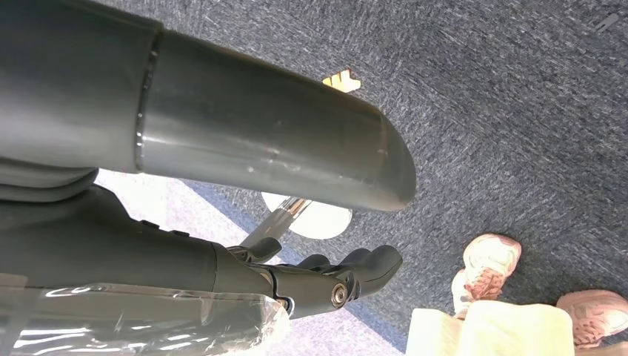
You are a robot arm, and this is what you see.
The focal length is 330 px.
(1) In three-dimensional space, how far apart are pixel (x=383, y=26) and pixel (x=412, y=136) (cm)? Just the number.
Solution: 25.3
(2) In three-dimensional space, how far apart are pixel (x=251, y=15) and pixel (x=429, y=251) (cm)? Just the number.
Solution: 79.6
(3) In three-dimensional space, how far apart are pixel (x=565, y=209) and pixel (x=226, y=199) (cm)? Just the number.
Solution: 116.8
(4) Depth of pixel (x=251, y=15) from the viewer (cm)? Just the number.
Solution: 82.4
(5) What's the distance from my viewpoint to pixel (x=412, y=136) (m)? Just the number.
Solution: 0.775
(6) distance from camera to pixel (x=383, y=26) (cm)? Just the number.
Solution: 67.0
